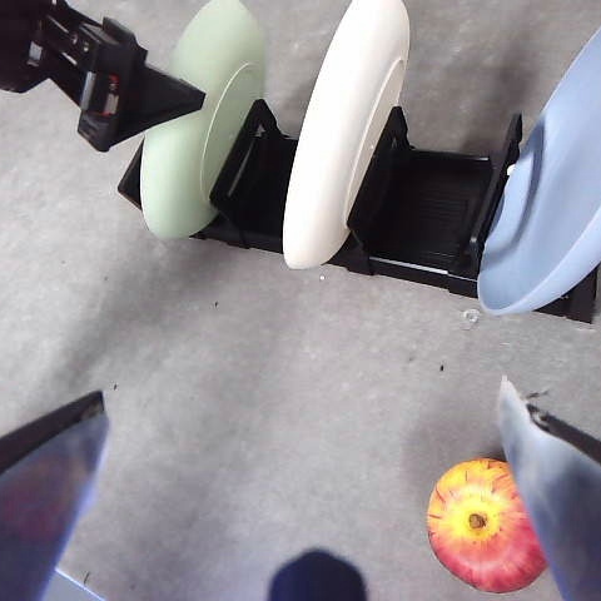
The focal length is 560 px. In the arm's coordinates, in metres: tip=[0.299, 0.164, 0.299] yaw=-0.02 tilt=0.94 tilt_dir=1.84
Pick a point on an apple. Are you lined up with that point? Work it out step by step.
Apple: at (481, 535)
Going straight down, the gripper lands at: (449, 531)
Offset right in the image ≈ 0.017 m
Offset up in the image ≈ -0.003 m
Image right, in the arm's axes = (cos(yaw), sin(yaw)) = (cos(-0.02), sin(-0.02)) = (1.000, -0.020)
Image up, in the arm's axes = (-sin(yaw), cos(yaw)) = (0.020, 1.000)
Move = offset right × image right + offset up × image up = 0.017 × (1.000, -0.020) + (-0.003) × (0.020, 1.000) = (0.017, -0.003) m
Goal = tip + move = (0.299, 0.164) + (0.017, -0.003) = (0.316, 0.161) m
Distance to move = √(0.017² + (-0.003)²) = 0.017 m
Lined up (within 0.02 m)? 0.017 < 0.02, so yes
